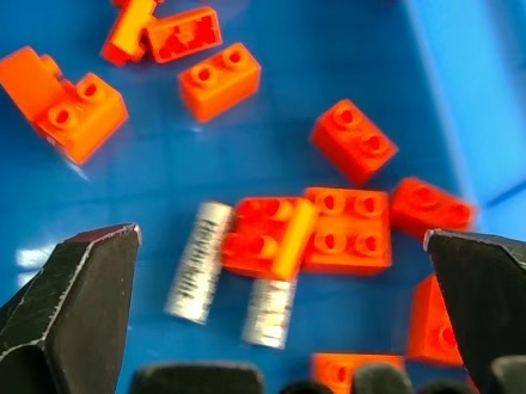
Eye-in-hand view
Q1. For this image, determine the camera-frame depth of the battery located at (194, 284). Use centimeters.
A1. Approximately 17.1 cm.

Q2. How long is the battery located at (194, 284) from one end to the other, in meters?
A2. Approximately 0.044 m.

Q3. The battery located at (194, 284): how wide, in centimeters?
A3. Approximately 1.4 cm.

